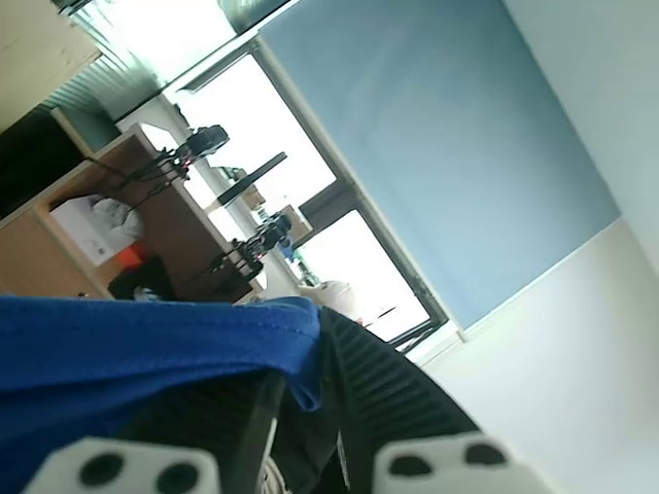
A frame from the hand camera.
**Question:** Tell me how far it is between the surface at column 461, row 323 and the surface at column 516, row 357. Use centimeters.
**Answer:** 38.0 cm.

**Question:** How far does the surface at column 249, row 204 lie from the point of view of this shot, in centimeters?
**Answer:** 240.2 cm.

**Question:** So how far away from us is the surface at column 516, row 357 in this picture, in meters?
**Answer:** 2.538 m.

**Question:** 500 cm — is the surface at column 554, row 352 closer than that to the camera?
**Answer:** Yes.

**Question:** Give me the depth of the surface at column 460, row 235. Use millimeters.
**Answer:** 2398 mm.

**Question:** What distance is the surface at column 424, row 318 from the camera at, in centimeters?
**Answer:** 271.3 cm.

